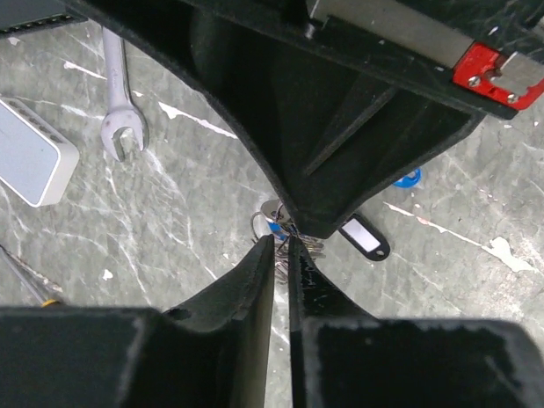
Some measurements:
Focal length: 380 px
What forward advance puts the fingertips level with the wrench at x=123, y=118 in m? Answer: 0.190
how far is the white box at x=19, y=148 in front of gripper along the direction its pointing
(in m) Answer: 0.184
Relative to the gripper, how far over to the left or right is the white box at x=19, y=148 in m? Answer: left by 0.263
